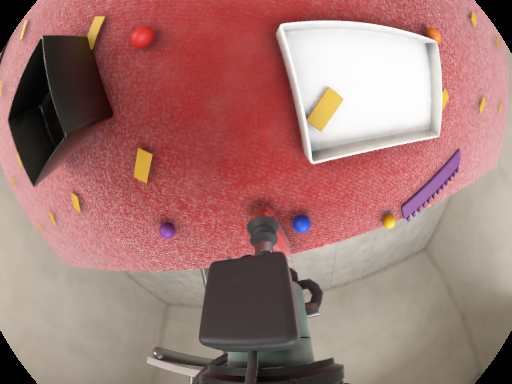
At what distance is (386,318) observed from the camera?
52.69 inches

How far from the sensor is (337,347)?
1314 mm

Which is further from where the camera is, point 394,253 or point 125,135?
point 394,253

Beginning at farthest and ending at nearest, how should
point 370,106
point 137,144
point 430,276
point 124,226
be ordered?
point 430,276 > point 124,226 > point 137,144 > point 370,106

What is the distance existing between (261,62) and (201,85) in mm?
63

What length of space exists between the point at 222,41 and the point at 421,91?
0.841 ft

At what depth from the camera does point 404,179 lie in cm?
21.4

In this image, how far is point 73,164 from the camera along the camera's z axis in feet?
0.583

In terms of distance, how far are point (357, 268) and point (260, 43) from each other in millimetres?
2345

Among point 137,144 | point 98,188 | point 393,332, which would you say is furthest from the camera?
point 393,332

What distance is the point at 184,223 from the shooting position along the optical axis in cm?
24.8

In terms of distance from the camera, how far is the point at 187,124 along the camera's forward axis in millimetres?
168

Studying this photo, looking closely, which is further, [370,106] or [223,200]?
[223,200]

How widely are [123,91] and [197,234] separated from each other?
0.751 ft

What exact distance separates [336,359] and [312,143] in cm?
237.2

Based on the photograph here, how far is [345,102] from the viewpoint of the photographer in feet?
0.507

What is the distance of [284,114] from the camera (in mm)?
167

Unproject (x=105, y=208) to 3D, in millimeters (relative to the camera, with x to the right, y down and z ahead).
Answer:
(-267, 29, 230)

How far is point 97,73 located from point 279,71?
0.214 m

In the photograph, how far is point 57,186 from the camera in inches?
7.76

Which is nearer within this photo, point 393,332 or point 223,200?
point 223,200

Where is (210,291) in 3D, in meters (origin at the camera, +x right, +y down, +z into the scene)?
(-0.016, 0.036, 0.054)

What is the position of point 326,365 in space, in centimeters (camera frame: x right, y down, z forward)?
(2.6, 6.4, 3.8)
